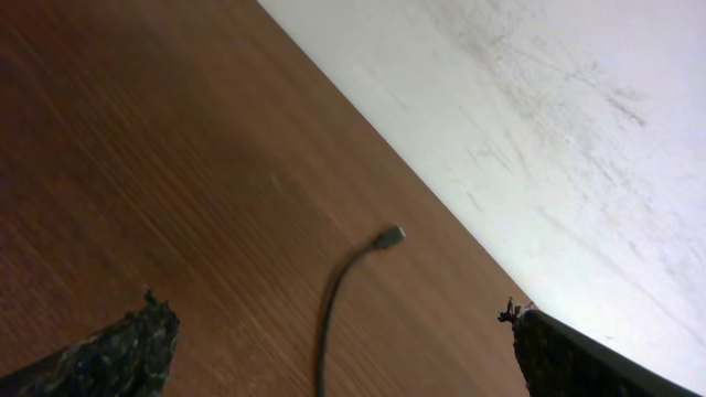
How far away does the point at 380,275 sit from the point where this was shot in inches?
10.3 inches
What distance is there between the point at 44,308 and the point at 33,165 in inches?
2.8 inches
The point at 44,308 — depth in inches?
5.6 inches
